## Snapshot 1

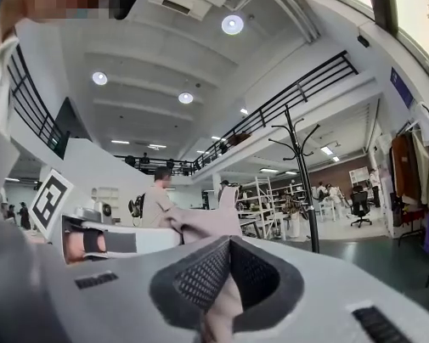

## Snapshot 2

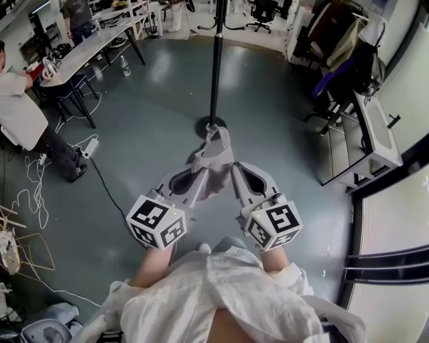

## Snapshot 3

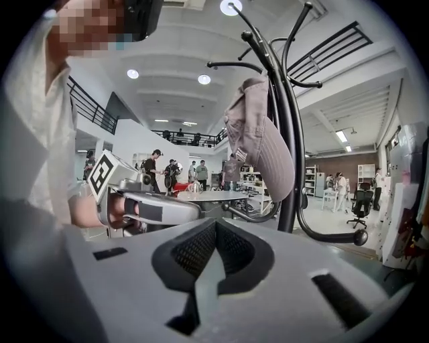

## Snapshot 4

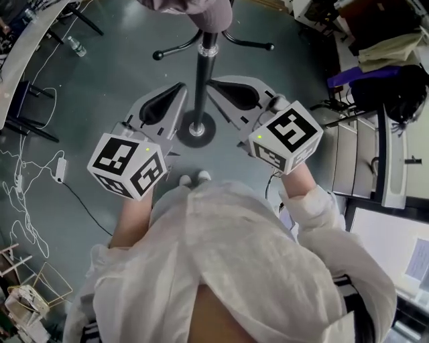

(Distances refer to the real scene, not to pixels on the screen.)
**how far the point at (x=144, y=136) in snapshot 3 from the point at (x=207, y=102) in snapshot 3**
4.57 metres

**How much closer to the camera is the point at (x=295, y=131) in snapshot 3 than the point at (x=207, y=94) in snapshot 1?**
5.40 metres

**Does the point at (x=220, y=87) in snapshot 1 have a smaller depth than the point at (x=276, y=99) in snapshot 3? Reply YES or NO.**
NO

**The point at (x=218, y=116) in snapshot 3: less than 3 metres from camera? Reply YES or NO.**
NO

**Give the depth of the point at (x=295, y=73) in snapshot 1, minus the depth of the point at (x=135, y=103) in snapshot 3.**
-2.37 metres

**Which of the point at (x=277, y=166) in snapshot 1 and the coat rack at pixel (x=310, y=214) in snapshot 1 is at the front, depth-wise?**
the coat rack at pixel (x=310, y=214) in snapshot 1

